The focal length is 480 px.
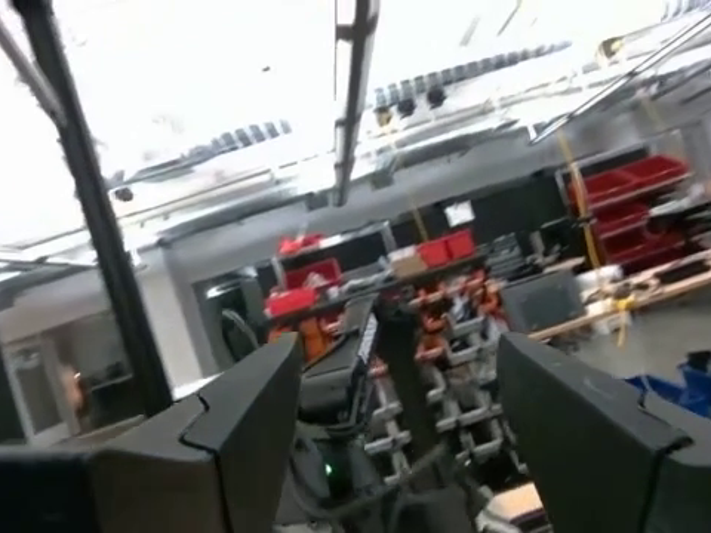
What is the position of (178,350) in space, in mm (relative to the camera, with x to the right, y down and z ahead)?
(-1764, 834, 4753)

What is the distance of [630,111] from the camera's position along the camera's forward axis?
5065 mm

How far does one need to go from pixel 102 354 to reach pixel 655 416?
5215 mm

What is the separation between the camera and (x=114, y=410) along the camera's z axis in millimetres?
4531

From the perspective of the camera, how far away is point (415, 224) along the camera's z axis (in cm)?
491.8

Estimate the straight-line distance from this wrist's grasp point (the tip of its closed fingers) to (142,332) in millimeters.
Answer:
656

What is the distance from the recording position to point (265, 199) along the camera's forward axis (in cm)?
492.5

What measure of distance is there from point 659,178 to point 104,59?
491.0 cm

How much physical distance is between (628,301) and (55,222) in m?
4.477

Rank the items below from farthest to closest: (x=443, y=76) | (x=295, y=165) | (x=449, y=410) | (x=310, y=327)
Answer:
(x=295, y=165)
(x=443, y=76)
(x=310, y=327)
(x=449, y=410)

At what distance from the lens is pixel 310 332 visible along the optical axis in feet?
8.835

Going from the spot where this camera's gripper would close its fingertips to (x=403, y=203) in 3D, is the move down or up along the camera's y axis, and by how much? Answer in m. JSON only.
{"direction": "up", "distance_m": 0.669}

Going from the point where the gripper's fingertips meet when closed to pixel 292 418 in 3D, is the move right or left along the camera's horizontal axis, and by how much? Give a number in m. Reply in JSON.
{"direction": "left", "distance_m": 0.023}

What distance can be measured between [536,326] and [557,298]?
0.172 meters

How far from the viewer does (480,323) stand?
2.276m

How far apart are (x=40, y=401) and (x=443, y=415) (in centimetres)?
405.1

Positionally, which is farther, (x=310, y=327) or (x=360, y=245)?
(x=360, y=245)

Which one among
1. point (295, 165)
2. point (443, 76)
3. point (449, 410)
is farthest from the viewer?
point (295, 165)

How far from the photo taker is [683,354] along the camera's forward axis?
10.591ft

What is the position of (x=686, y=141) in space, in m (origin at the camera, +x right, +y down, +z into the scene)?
(3.452, -1.306, 4.966)

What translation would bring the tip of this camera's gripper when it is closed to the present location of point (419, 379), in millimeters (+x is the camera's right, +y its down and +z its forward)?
(84, 147, 592)

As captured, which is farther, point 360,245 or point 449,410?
point 360,245

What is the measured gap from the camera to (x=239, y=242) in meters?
4.919

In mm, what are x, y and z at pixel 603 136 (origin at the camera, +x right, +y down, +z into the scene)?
(2622, -1370, 5048)

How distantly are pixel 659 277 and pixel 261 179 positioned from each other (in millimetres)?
3516

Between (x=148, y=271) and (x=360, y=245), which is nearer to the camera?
(x=360, y=245)

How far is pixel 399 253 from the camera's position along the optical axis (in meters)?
2.433
